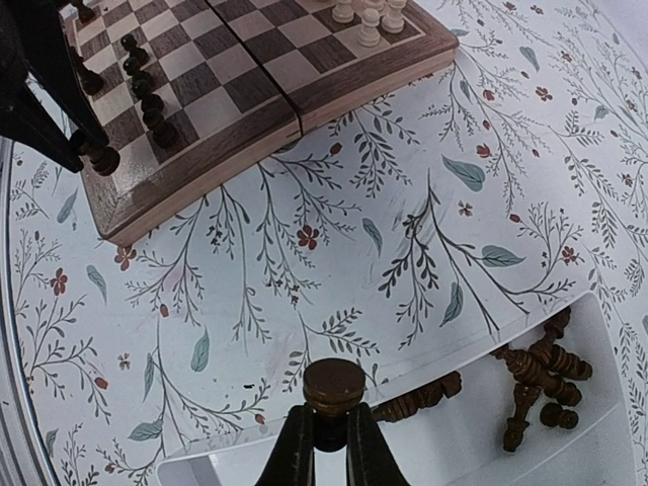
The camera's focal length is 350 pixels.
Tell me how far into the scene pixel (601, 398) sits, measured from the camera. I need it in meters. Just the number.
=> 0.156
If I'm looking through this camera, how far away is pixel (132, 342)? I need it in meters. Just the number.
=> 0.188
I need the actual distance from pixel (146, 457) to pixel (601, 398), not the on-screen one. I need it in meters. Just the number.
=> 0.293
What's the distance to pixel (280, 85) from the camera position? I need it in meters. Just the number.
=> 0.205
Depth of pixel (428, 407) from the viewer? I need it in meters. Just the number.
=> 0.178
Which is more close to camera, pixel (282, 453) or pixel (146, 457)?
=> pixel (282, 453)
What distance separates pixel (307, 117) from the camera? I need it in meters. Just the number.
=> 0.206
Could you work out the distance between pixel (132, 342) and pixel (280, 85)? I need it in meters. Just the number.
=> 0.189
